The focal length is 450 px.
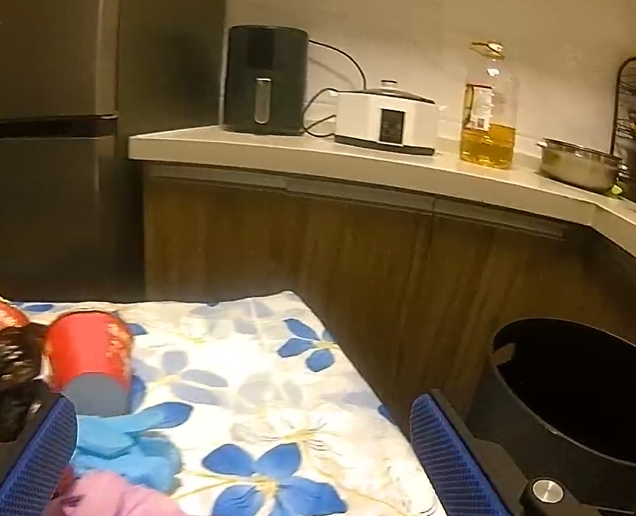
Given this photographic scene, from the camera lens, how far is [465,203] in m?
0.841

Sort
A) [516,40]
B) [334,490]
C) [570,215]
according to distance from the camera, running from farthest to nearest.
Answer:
1. [516,40]
2. [570,215]
3. [334,490]

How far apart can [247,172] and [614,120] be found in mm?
1217

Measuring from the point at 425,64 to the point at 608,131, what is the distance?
0.660m

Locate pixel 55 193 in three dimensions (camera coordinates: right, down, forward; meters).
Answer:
(-0.531, -0.139, 0.803)

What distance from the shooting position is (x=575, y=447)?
0.773 feet

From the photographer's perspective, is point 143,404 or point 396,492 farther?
point 143,404

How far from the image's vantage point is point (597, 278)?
2.512ft

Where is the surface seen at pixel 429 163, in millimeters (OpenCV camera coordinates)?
(228, -190, 878)

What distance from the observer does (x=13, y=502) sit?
0.062m

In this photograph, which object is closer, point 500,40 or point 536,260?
point 536,260

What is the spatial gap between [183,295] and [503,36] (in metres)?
1.203

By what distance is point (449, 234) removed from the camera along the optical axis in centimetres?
86.2

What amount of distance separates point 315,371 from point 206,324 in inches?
5.76

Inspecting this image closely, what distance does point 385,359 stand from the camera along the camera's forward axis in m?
0.962

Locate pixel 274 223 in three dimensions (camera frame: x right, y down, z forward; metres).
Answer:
(-0.087, -0.069, 0.905)

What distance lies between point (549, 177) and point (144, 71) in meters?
1.089

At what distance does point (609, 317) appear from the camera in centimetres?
69.8

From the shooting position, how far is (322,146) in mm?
925

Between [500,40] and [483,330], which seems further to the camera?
[500,40]

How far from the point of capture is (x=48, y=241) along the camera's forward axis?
2.759 ft

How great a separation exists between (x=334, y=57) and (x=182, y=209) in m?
0.710

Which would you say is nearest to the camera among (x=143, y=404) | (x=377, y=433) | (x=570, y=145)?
(x=143, y=404)
